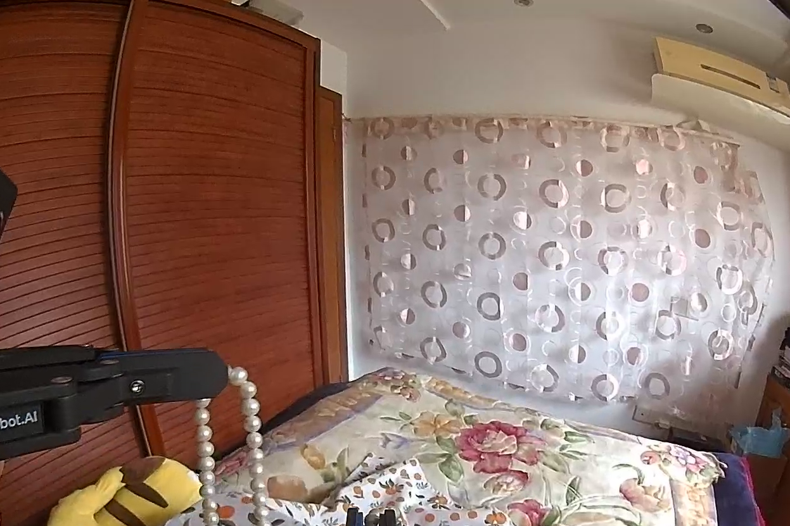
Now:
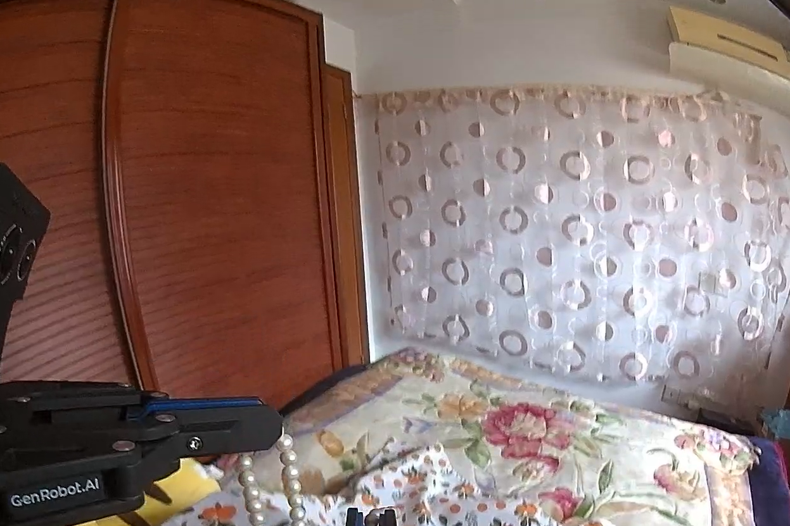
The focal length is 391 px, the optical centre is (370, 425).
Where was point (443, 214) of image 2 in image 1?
[424, 239]
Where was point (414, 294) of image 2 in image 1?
[393, 316]
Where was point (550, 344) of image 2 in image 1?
[524, 365]
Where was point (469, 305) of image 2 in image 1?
[446, 327]
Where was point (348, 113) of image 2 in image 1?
[337, 136]
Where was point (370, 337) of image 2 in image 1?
[350, 356]
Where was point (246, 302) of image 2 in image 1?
[236, 320]
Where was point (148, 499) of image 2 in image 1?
[140, 499]
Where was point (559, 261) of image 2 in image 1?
[535, 286]
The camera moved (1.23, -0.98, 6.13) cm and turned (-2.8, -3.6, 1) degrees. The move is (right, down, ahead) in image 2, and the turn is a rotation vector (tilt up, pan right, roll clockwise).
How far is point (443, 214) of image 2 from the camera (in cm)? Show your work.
Same point in image 1: (424, 239)
Lens distortion: too large to triangulate
Depth ≈ 182.8 cm
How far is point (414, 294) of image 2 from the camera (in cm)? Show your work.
Same point in image 1: (393, 316)
Lens distortion: small
With the camera's turn undone = (393, 316) rotated by (2.8, 3.6, -1) degrees = (416, 294)
Shift in x = 416 − 414 = 2 px, too small to triangulate
Depth ≈ 214.7 cm
